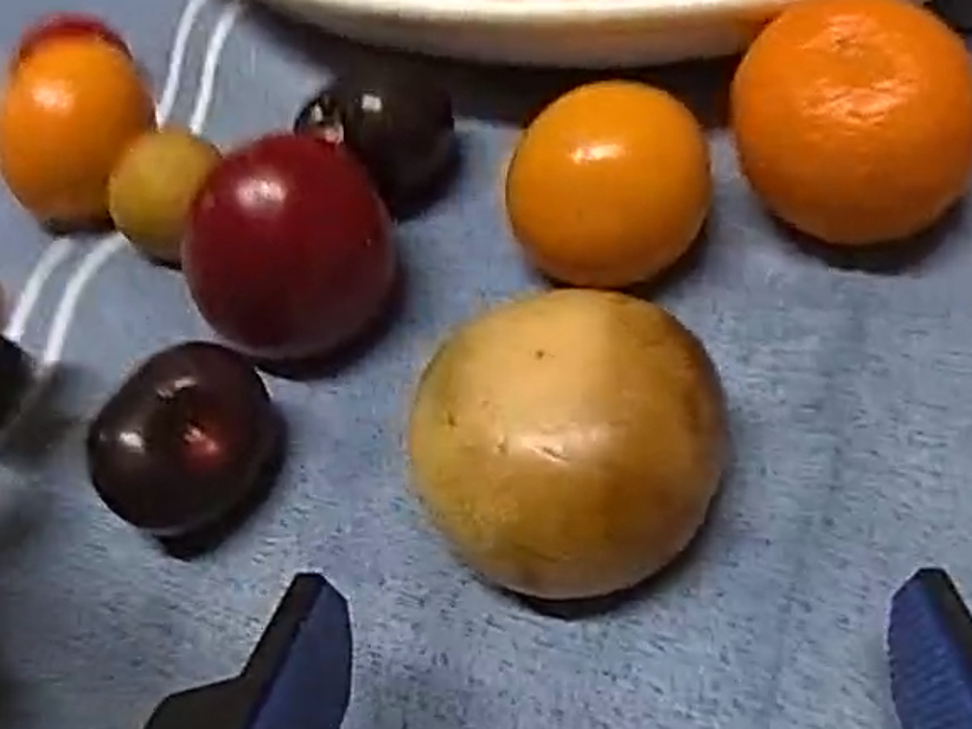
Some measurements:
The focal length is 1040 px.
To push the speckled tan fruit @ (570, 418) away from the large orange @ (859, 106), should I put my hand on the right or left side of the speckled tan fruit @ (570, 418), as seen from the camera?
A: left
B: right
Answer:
B
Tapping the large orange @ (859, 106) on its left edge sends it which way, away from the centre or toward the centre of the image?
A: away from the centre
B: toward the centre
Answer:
A
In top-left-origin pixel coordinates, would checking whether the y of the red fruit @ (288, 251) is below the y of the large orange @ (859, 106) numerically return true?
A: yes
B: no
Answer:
B
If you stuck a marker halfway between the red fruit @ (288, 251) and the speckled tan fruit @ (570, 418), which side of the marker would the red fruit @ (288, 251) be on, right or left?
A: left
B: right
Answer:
A
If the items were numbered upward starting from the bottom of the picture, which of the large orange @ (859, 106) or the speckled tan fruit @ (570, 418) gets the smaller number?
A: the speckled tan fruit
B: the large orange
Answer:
A
